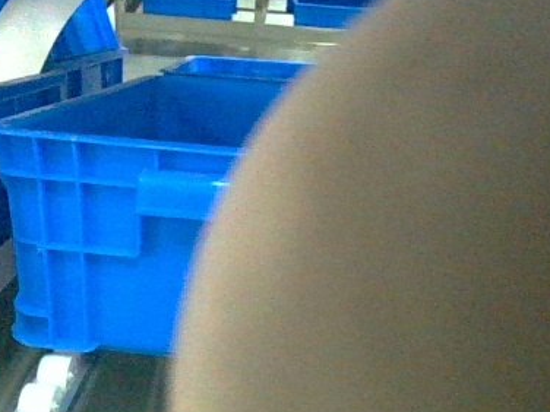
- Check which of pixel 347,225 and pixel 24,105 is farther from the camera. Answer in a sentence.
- Comparing pixel 347,225 with pixel 24,105, the object at greater depth is pixel 24,105.
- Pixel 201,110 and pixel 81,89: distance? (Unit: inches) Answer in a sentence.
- Going straight from pixel 201,110 to pixel 81,89 covers 6.4 inches.
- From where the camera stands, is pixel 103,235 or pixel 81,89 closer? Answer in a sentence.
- Of pixel 103,235 and pixel 81,89, the shallower in depth is pixel 103,235.
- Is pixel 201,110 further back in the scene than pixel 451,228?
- yes
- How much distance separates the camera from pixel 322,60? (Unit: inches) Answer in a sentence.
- The depth of pixel 322,60 is 2.7 inches.
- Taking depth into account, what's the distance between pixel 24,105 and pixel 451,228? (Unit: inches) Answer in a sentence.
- Taking depth into account, pixel 24,105 and pixel 451,228 are 24.2 inches apart.
